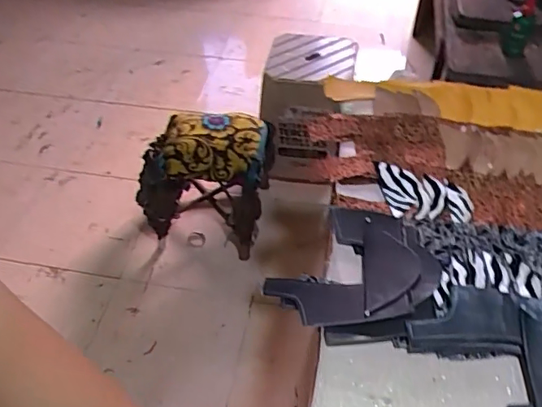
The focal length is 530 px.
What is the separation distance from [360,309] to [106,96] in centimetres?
199.8

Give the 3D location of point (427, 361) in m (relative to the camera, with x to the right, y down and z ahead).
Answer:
(0.177, 0.179, 0.599)

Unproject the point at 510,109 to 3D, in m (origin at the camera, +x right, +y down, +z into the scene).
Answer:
(0.419, -0.165, 0.931)

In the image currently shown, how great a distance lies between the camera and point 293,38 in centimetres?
179.1

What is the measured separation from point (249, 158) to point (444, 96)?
62.0cm

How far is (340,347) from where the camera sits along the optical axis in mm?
607

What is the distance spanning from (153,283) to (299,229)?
542 mm

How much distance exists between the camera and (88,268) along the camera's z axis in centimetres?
165.8

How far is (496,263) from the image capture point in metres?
0.68

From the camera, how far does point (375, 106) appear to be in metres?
0.94

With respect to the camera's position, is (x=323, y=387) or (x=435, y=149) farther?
(x=435, y=149)

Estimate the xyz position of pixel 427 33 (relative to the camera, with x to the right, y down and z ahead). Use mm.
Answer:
(774, -843, 2636)

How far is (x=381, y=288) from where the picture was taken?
643 millimetres

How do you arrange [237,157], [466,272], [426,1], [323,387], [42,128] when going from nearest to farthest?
[323,387] → [466,272] → [237,157] → [42,128] → [426,1]

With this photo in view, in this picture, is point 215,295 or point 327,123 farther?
point 215,295

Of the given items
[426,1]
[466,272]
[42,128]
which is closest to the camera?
[466,272]

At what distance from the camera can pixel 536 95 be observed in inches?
37.25

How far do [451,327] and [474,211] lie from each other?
0.696 feet

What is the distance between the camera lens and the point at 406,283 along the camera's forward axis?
2.126 ft

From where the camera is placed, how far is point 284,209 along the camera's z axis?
1.87 m

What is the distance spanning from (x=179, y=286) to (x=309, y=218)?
525mm

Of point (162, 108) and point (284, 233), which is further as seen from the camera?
point (162, 108)

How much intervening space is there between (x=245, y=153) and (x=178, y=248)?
1.489 ft
